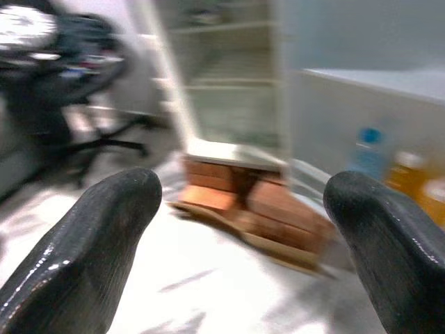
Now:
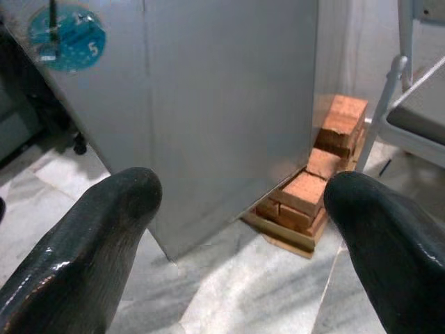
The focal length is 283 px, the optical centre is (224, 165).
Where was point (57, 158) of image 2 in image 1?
[57, 195]
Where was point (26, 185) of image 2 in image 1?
[27, 222]
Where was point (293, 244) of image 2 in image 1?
[296, 263]
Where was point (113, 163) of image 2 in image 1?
hidden
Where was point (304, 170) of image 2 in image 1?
hidden
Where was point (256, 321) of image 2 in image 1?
out of view
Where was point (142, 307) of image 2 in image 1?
out of view
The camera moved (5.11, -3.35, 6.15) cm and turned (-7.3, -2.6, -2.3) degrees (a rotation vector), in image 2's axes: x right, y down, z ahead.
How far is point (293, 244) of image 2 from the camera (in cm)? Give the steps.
Same point in image 1: (296, 263)
Lens distortion: small
With the camera's turn undone = (296, 263) rotated by (7.3, 2.6, 2.3) degrees = (304, 228)
Parallax in y = 228 − 244 = -16 px
Pixels from centre = 228 − 165 = 63 px
Depth = (focal length × move down − pixels from centre × move ahead) / parallax = (283 × (-3.35) − 63 × 6.15) / (-16) = (-948.05 − 387.45) / (-16) = -1335.5 / (-16) = 83.5 cm
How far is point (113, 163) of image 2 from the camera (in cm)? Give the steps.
Same point in image 1: hidden, so can't triangulate
Estimated depth ≈ 37.4 cm
